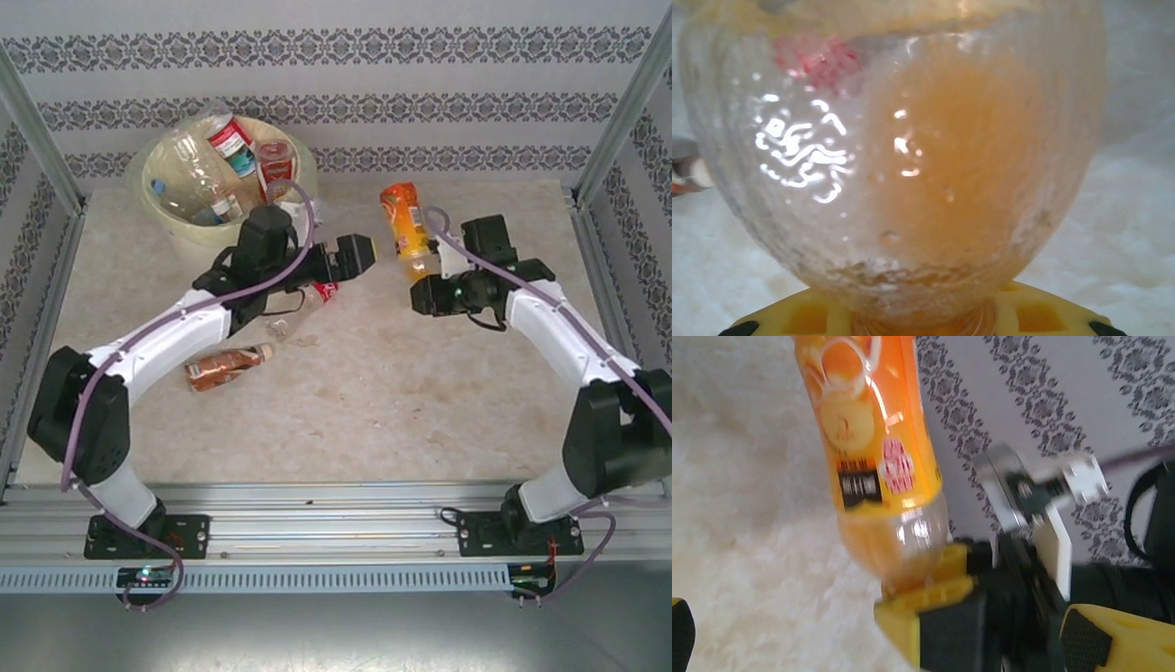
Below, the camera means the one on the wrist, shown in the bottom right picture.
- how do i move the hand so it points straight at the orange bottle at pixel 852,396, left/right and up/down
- 1.1 cm to the left; 3.5 cm up
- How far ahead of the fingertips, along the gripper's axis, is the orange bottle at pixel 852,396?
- roughly 9.5 cm
